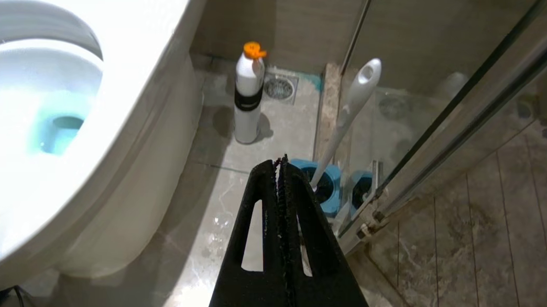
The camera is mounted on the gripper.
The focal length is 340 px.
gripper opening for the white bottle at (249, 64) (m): 0.057
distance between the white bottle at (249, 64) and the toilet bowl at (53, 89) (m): 0.345
